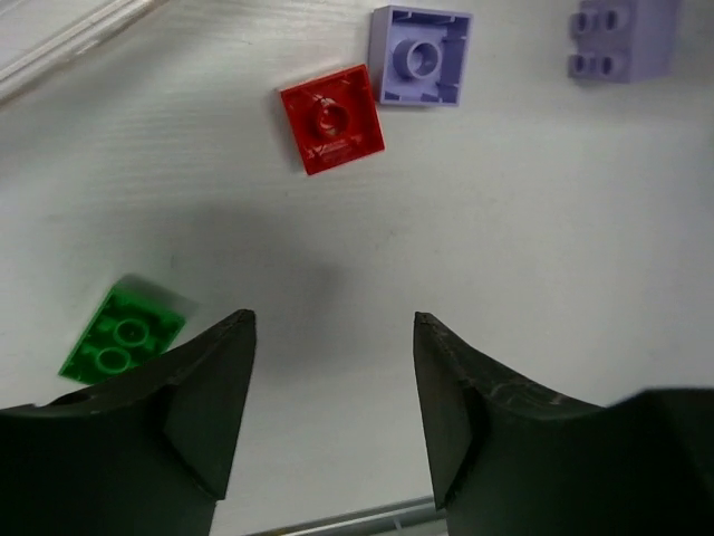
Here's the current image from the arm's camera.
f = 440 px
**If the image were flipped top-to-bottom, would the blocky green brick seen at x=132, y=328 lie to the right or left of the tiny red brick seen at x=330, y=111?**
Left.

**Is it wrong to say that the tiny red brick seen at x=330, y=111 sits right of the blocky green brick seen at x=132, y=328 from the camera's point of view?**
No.

